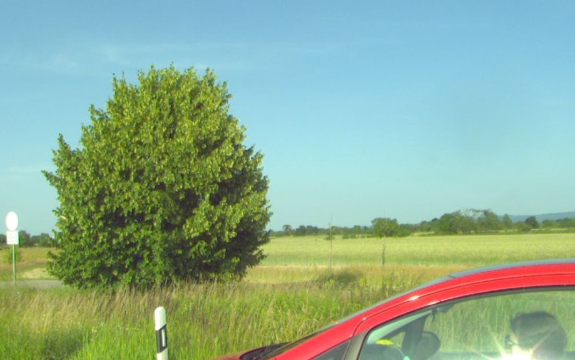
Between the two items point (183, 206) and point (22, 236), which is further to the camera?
point (22, 236)

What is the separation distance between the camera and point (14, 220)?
19687mm

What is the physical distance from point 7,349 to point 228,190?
11.4 m

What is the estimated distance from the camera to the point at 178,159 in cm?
1711

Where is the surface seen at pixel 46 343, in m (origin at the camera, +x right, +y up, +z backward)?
(-3.26, -2.10, -7.81)

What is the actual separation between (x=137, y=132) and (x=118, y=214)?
2.36 m

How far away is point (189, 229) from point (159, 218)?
96cm

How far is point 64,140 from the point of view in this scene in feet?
59.6

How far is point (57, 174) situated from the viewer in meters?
18.5

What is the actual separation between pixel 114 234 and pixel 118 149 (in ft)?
7.75

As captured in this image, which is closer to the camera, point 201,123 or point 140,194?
point 140,194

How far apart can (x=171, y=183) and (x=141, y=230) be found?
1.77 metres

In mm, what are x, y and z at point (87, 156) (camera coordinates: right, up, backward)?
(-5686, 667, -16991)

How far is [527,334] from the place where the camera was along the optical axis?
8.23 feet

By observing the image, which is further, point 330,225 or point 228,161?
point 330,225

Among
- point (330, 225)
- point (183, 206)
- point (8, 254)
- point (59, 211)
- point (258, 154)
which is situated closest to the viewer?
point (59, 211)

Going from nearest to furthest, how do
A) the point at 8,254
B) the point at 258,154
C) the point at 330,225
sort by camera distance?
the point at 258,154
the point at 330,225
the point at 8,254

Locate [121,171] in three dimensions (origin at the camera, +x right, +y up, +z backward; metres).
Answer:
(-4.75, 0.28, -17.21)

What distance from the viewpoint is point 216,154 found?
59.7 feet

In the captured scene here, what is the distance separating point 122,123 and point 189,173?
2.70 m

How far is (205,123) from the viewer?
18.6 m

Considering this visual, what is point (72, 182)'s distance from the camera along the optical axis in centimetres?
1758

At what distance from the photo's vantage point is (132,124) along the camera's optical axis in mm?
17367
